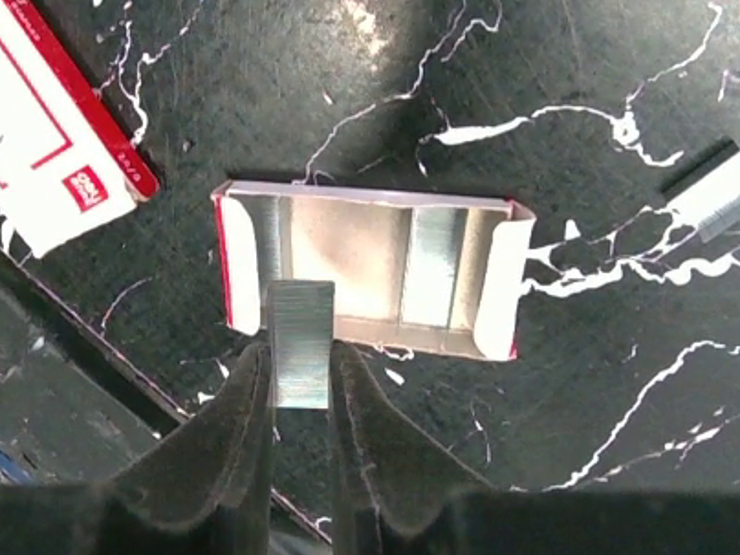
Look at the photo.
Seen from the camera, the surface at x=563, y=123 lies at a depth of sixteen centimetres.
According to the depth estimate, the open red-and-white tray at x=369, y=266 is eighteen centimetres from the camera.
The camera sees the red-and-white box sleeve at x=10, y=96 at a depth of sixteen centimetres.
